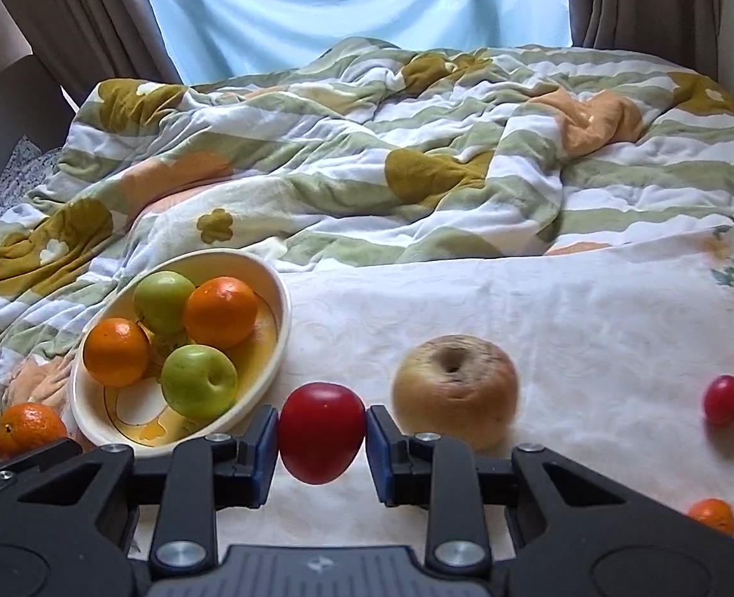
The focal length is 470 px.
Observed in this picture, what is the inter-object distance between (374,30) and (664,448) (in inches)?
54.50

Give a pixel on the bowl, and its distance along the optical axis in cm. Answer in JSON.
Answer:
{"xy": [278, 295], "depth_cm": 34.4}

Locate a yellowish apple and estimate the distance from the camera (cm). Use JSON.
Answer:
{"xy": [456, 391], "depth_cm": 23.0}

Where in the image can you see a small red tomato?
[724, 400]

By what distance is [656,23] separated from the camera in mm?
961

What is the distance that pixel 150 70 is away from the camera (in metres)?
1.259

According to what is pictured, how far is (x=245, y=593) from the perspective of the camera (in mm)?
48

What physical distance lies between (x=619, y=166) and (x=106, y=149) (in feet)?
3.494

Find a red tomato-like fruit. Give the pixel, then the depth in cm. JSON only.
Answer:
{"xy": [322, 432], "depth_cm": 12.6}

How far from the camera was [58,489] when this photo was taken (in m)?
0.070

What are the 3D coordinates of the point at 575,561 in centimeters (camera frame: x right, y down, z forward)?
(2.9, 3.5, 5.3)

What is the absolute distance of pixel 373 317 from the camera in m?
0.349

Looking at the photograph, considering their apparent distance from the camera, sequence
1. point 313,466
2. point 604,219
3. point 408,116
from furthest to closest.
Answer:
point 408,116 > point 604,219 > point 313,466

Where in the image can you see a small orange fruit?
(713, 515)

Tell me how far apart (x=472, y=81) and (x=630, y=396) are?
0.851 metres

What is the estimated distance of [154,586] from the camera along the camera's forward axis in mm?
47

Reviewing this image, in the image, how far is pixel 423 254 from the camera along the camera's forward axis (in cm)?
55.8

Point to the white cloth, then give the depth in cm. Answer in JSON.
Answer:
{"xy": [599, 321], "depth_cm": 30.4}

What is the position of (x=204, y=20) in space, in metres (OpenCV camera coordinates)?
(-0.504, -0.911, 1.286)

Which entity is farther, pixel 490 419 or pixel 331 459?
pixel 490 419

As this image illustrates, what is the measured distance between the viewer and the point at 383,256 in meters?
0.642

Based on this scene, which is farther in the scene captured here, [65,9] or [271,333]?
[65,9]
